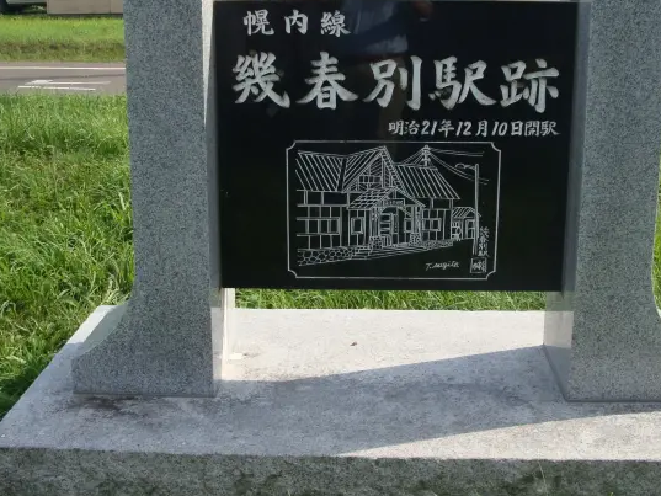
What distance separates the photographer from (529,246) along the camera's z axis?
3.15 metres

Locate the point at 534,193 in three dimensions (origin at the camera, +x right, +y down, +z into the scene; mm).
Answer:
(696, -185, 3089)

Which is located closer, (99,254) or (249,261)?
(249,261)

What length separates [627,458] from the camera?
8.72 ft

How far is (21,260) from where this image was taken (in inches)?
177

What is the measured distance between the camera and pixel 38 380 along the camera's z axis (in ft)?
10.5

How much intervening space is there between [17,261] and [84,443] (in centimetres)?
198

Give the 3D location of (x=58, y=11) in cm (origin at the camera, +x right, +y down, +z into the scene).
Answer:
(-766, -666, 2563)

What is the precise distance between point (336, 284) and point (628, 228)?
999mm

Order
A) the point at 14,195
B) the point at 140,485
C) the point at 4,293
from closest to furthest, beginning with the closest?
the point at 140,485
the point at 4,293
the point at 14,195

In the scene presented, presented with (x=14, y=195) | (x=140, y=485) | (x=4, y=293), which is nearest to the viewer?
(x=140, y=485)

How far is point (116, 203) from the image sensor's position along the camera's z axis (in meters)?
5.40

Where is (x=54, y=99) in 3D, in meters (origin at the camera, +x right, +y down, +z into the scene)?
(-2.56, -1.39, 8.50)

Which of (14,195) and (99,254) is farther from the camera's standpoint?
(14,195)

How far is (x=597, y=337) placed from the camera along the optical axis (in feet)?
9.86

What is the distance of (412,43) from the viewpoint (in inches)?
117

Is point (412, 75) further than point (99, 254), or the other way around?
point (99, 254)

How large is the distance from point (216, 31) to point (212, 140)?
0.36 m

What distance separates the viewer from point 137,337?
3.06 metres

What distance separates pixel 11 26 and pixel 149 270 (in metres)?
19.1

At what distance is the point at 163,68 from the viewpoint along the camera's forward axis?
2872mm

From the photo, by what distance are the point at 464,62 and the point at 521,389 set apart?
3.69ft

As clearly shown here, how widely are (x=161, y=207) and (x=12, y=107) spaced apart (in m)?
4.78
